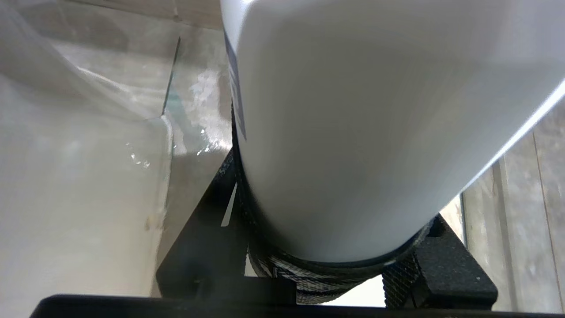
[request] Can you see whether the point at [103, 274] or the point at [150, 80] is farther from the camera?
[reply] The point at [150, 80].
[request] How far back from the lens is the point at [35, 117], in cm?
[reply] Approx. 32.5 centimeters.
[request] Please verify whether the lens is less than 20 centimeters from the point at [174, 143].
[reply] No.
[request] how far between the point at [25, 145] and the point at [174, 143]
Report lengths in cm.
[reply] Approx. 15.9 centimeters.
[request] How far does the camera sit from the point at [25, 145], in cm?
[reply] Approx. 31.4 centimeters.
